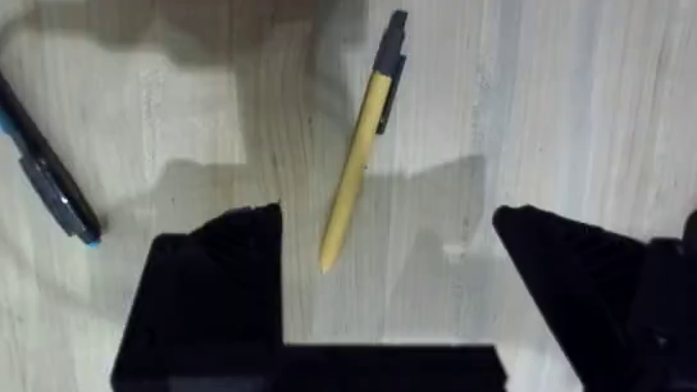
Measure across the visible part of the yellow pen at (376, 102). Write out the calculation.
Real span ≈ 14.8 cm
Endpoints: (326, 270), (405, 11)
Span in the image = √((405 - 326)² + (270 - 11)²) = 271 px
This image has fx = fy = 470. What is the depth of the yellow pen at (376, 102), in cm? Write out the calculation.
Distance = focal length × real span / span in the image = 470 × 14.8 / 271 = 25.7 cm
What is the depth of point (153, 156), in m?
0.247
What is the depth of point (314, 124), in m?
0.254
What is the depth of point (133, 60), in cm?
23.6
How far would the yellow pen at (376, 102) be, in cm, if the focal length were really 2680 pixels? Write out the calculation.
Distance = focal length × real span / span in the image = 2680 × 14.8 / 271 = 146.4 cm
